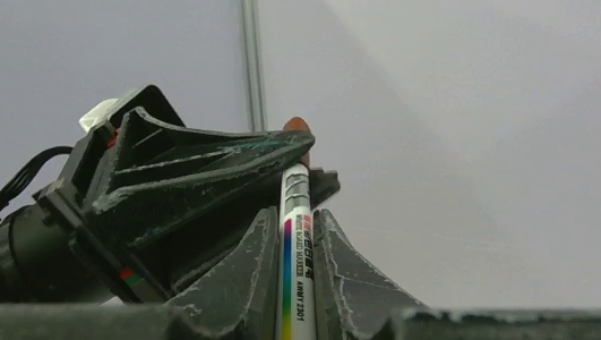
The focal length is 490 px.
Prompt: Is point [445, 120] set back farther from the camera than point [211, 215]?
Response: yep

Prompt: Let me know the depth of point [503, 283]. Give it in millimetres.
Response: I'd say 768 mm.

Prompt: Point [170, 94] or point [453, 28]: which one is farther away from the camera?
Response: Probably point [170, 94].

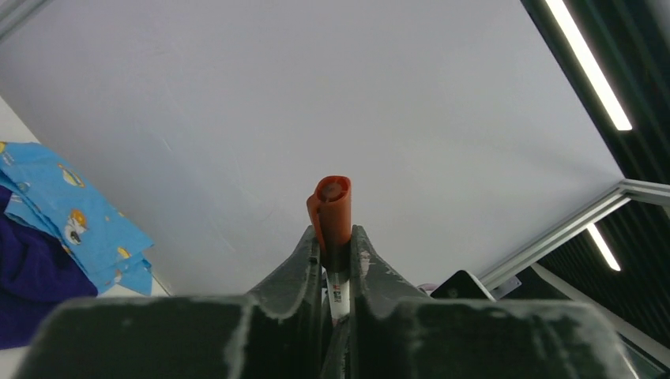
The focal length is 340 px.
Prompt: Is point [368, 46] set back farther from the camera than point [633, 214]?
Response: nope

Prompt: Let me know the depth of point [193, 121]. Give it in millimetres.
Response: I'd say 708 mm.

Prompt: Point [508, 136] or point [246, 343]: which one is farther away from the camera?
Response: Probably point [508, 136].

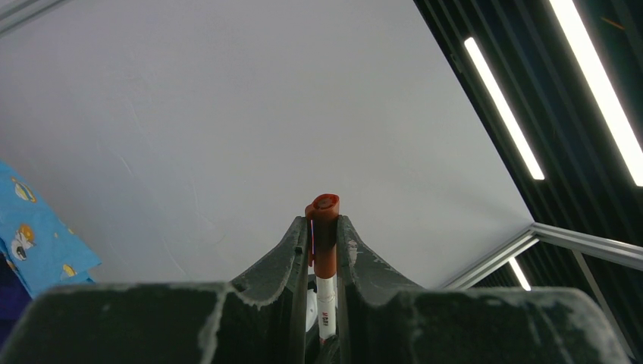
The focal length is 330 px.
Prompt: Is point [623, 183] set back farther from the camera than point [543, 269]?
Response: nope

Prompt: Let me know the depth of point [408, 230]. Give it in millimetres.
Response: I'd say 790 mm.

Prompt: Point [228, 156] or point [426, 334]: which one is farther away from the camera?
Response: Probably point [228, 156].

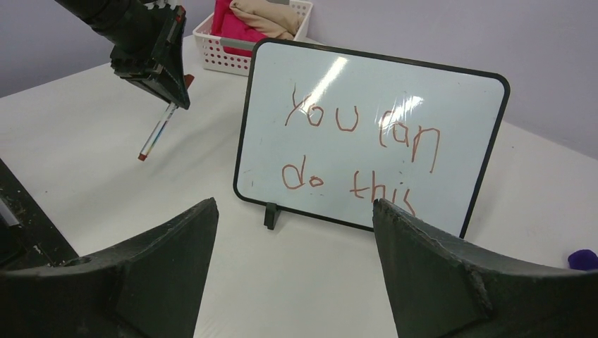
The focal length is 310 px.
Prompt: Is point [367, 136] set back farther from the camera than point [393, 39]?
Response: nope

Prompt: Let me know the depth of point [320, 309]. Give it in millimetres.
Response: I'd say 340 mm.

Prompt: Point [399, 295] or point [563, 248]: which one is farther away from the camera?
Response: Probably point [563, 248].

